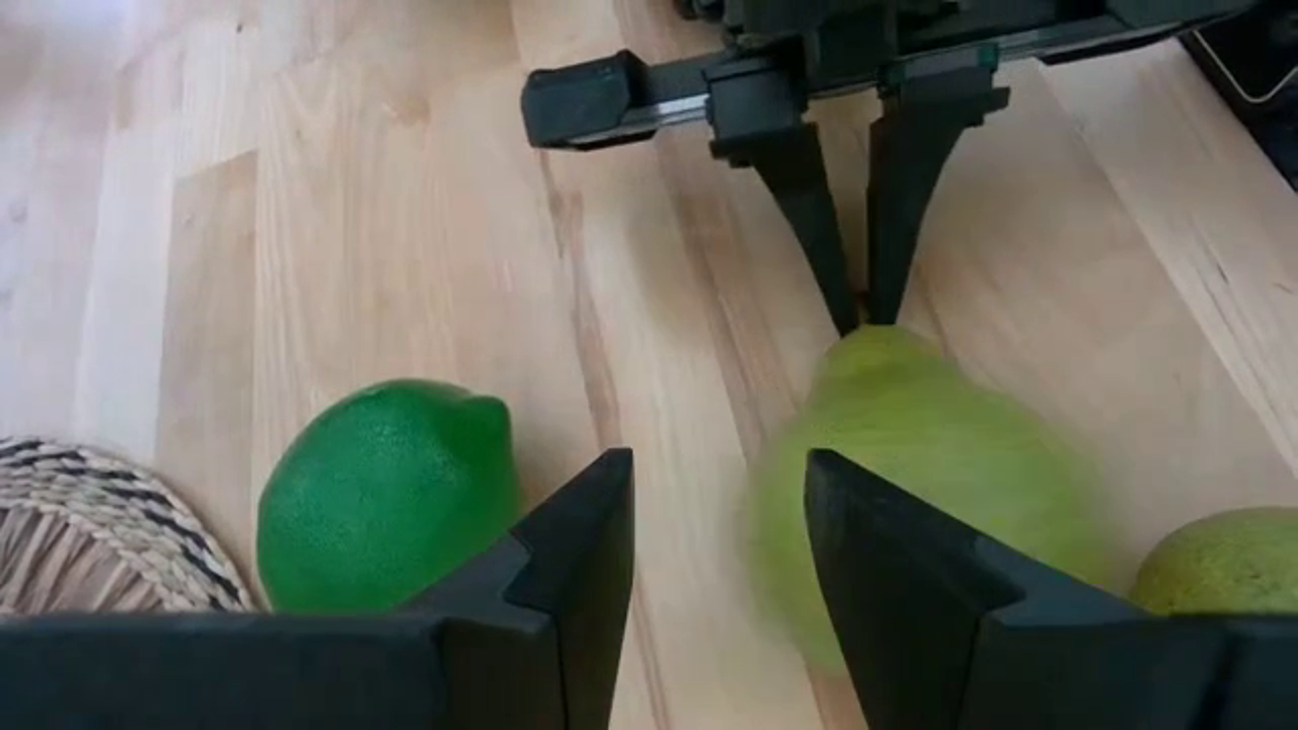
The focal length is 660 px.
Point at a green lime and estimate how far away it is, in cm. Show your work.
Pixel: (388, 493)
Edges: (259, 501), (521, 489)
Span in pixels = √((521 − 259)² + (501 − 489)²) = 262 px
Real span ≈ 7.3 cm
Distance from the camera = focal length × real span ÷ span in pixels = 660 × 7.3 ÷ 262 = 18.4 cm
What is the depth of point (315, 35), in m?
0.338
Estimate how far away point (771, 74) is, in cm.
18.0
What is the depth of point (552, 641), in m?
0.060
